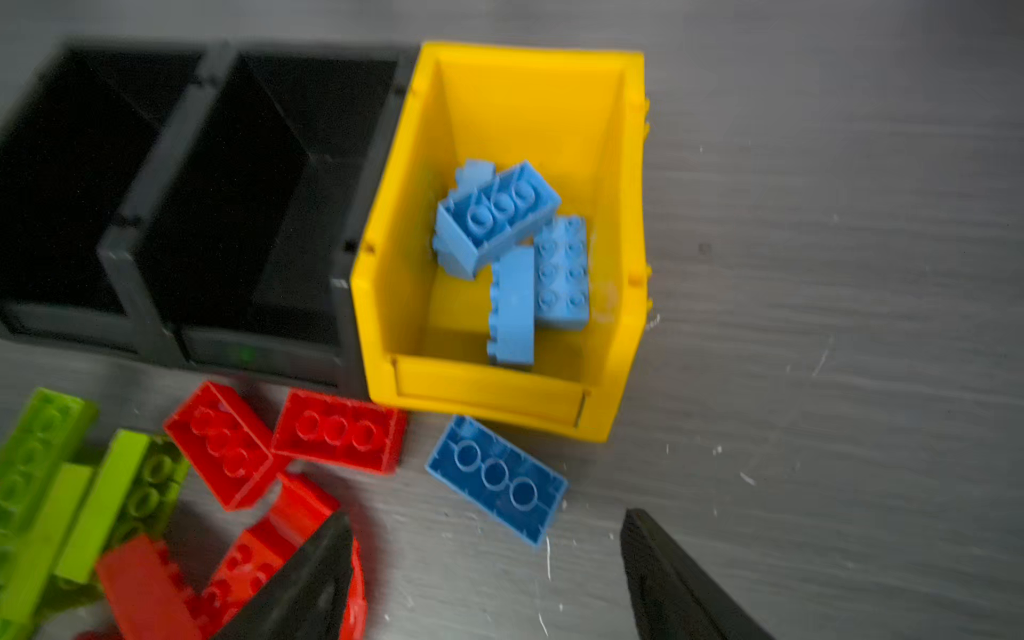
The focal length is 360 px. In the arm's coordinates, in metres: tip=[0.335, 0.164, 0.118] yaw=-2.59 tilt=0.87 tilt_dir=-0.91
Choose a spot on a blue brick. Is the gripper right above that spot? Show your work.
Blue brick: pixel (478, 463)
Going straight down, the gripper lands at: (511, 506)
Error right in the image ≈ -0.015 m
Error up in the image ≈ 0.019 m
Image right, in the arm's axes = (cos(yaw), sin(yaw)) = (cos(-2.59), sin(-2.59)) = (-0.852, -0.524)
Image up, in the arm's axes = (-sin(yaw), cos(yaw)) = (0.524, -0.852)
Move = error right · image right + error up · image up = -0.015 · (-0.852, -0.524) + 0.019 · (0.524, -0.852) = (0.023, -0.008) m
Goal = tip + move = (0.335, 0.164) + (0.023, -0.008) = (0.358, 0.156) m
Distance to move = √(0.023² + (-0.008)²) = 0.024 m
Lined up (within 0.02 m)? 0.024 ≥ 0.02, so no
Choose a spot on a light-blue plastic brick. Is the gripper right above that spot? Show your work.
Light-blue plastic brick: pixel (485, 221)
Going straight down, the gripper lands at: (511, 506)
Error right in the image ≈ -0.007 m
Error up in the image ≈ 0.130 m
Image right, in the arm's axes = (cos(yaw), sin(yaw)) = (cos(-2.59), sin(-2.59)) = (-0.852, -0.524)
Image up, in the arm's axes = (-sin(yaw), cos(yaw)) = (0.524, -0.852)
Move = error right · image right + error up · image up = -0.007 · (-0.852, -0.524) + 0.130 · (0.524, -0.852) = (0.074, -0.107) m
Goal = tip + move = (0.335, 0.164) + (0.074, -0.107) = (0.409, 0.057) m
Distance to move = √(0.074² + (-0.107)²) = 0.130 m
Lined up (within 0.02 m)? 0.130 ≥ 0.02, so no
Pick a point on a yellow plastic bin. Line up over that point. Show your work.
Yellow plastic bin: pixel (552, 108)
Going straight down, the gripper lands at: (511, 506)
Error right in the image ≈ 0.034 m
Error up in the image ≈ 0.196 m
Image right, in the arm's axes = (cos(yaw), sin(yaw)) = (cos(-2.59), sin(-2.59)) = (-0.852, -0.524)
Image up, in the arm's axes = (-sin(yaw), cos(yaw)) = (0.524, -0.852)
Move = error right · image right + error up · image up = 0.034 · (-0.852, -0.524) + 0.196 · (0.524, -0.852) = (0.074, -0.185) m
Goal = tip + move = (0.335, 0.164) + (0.074, -0.185) = (0.409, -0.021) m
Distance to move = √(0.074² + (-0.185)²) = 0.199 m
Already lined up (within 0.02 m)? 0.199 ≥ 0.02, so no
